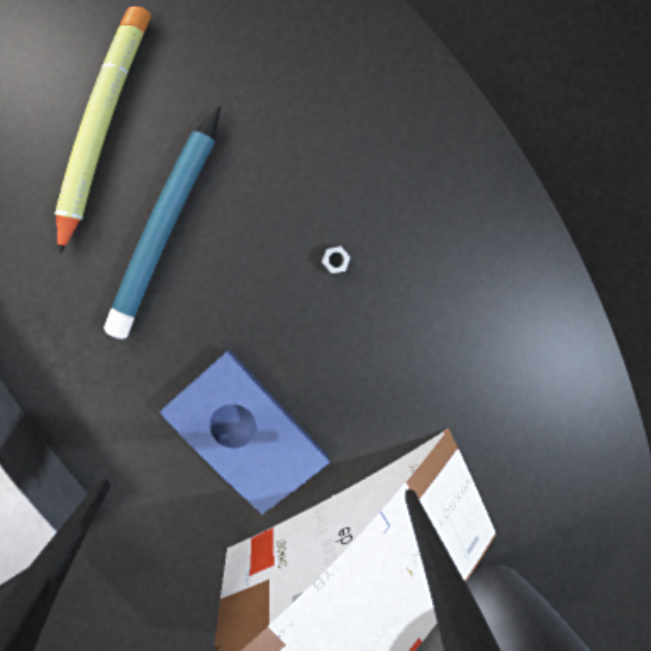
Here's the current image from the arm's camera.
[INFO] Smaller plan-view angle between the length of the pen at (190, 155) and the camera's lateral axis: 65°
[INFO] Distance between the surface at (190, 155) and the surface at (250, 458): 12.3 centimeters
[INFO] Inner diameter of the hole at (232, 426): 1.9 centimeters
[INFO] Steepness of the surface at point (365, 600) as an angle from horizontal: 33°
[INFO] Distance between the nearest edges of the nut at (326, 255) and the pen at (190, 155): 5.9 centimeters
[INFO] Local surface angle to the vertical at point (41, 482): 0°
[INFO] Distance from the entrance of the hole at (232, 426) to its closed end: 0.7 centimeters
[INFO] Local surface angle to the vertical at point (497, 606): 2°
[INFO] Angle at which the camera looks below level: 80°
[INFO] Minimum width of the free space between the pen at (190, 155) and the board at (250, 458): 3.2 centimeters
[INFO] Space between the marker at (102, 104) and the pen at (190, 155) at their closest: 2.8 centimeters
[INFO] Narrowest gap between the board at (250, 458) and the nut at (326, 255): 5.1 centimeters
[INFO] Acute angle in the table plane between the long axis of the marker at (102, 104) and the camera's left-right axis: 76°
